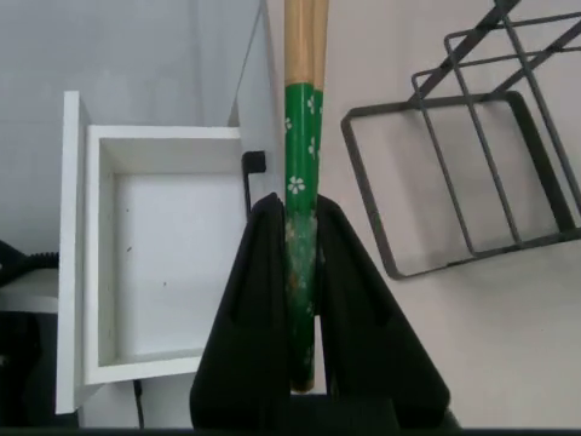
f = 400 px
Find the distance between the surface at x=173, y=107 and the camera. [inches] Looks like 36.4 inches.
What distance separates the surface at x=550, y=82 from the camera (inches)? Roughly 9.5 inches.
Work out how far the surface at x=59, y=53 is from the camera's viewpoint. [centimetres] 89.6 centimetres or so.
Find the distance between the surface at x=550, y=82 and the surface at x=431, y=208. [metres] Roughly 0.121 metres.
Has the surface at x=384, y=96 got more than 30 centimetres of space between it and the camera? No
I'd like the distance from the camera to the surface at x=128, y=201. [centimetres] About 53.7 centimetres from the camera.
